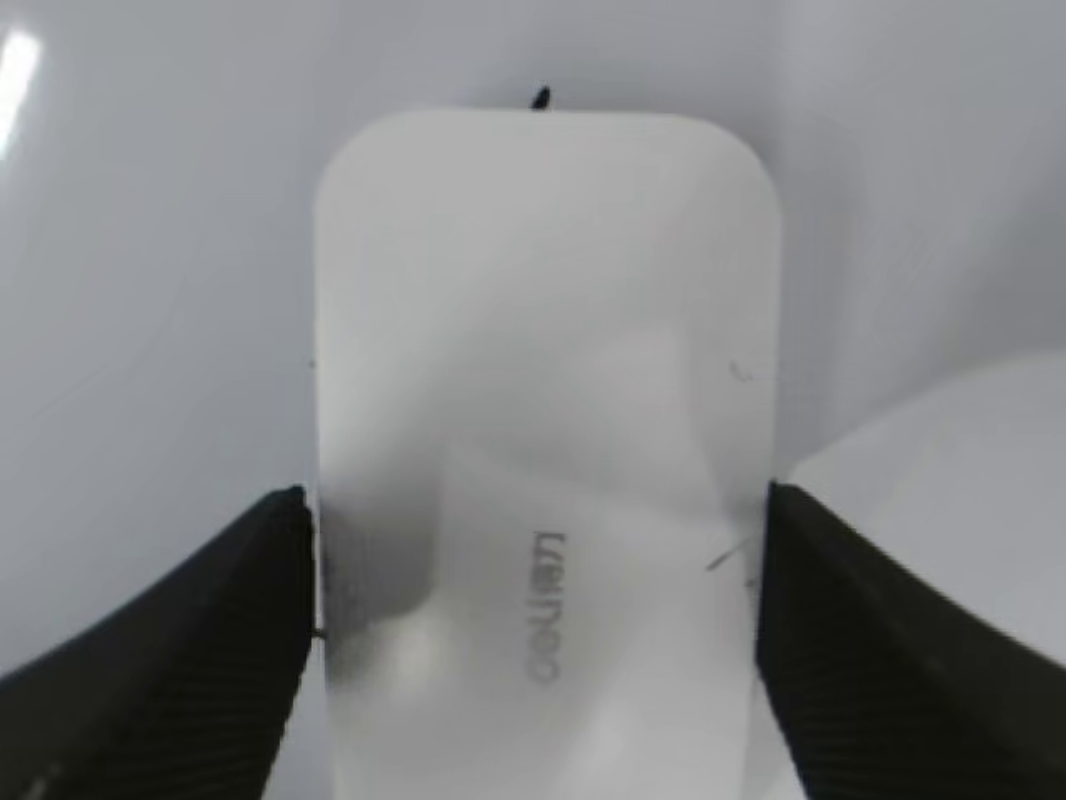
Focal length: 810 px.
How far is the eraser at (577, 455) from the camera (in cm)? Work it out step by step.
True size ~ 6.0 cm
Opposite edges: (318, 455), (770, 455)
Apparent size = 770 - 318 = 452 px
Depth = focal length * true size / apparent size = 810 * 6.0 / 452 = 10.8 cm
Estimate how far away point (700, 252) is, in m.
0.106
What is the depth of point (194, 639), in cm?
8.1
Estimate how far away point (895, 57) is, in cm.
12.6
